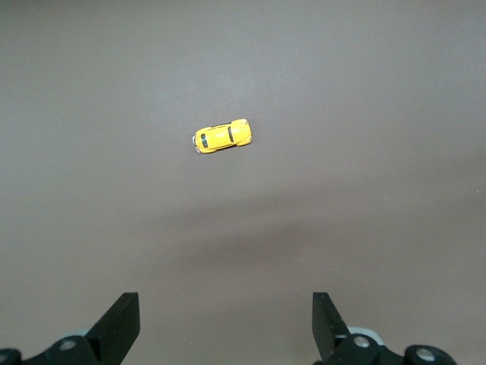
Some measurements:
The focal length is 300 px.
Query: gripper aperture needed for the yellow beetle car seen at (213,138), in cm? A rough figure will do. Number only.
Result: 4
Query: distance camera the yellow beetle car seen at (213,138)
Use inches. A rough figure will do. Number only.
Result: 21
